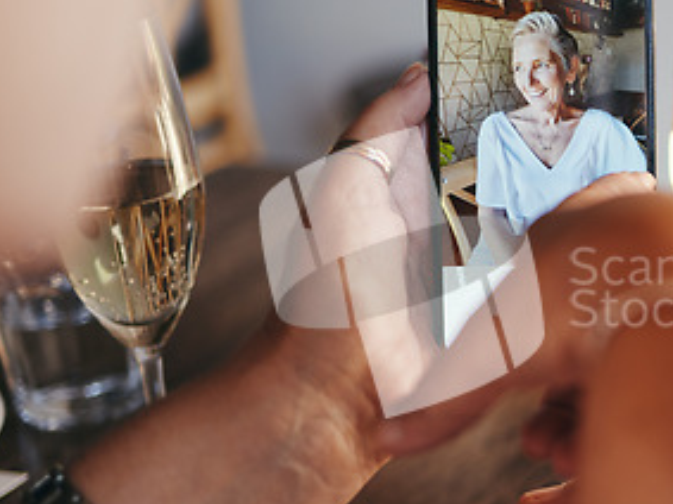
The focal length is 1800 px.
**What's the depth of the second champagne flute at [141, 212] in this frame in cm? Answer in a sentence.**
It's about 64.3 cm away.

